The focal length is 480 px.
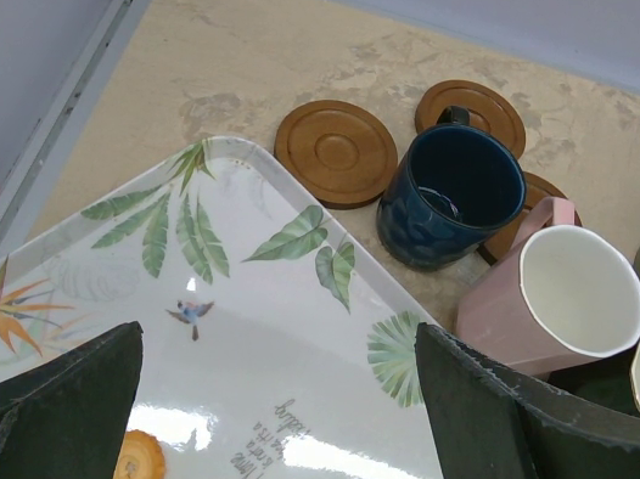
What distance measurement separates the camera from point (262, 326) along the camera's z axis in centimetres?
33.9

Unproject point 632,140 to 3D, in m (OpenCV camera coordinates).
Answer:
(0.331, -0.105, 0.514)

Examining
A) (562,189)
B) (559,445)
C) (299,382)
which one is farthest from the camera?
(562,189)

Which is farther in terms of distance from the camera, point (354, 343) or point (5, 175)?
point (5, 175)

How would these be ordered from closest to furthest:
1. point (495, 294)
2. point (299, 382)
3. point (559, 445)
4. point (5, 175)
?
point (559, 445) → point (495, 294) → point (299, 382) → point (5, 175)

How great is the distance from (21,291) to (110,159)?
0.408 ft

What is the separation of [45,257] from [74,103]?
6.38 inches

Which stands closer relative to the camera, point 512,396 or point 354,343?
point 512,396

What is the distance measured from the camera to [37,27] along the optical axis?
39.5 centimetres

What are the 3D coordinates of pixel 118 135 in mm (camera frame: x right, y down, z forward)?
(-169, -87, 393)

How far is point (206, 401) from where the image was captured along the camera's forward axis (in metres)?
0.309

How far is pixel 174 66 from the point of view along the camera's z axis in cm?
43.6

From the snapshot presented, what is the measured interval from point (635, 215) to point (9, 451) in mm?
534

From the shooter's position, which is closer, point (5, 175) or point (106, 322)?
point (106, 322)

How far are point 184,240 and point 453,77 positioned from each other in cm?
32.8

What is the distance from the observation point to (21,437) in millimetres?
80

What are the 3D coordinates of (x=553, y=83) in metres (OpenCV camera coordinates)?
(0.254, -0.171, 0.529)

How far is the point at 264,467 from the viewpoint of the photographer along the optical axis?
29.8 cm

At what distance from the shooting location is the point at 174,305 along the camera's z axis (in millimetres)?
334

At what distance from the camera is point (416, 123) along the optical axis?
45.8 cm

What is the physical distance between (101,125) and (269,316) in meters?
0.217

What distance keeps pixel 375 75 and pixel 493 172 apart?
178 mm

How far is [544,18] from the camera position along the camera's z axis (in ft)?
1.741
